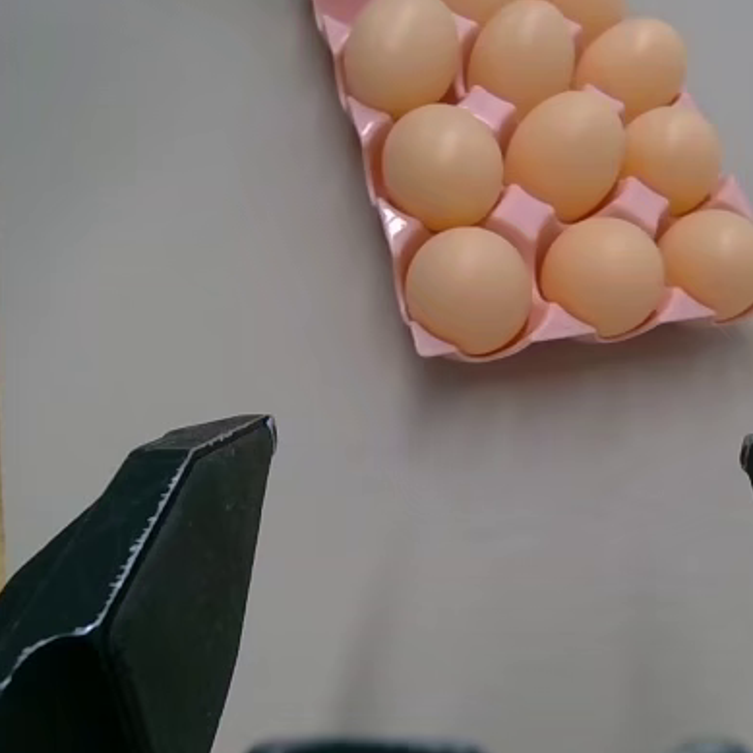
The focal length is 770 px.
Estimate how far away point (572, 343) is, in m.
0.267
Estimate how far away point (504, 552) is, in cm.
21.8
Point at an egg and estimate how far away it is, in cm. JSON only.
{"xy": [467, 277], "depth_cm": 22.2}
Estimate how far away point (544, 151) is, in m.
0.257
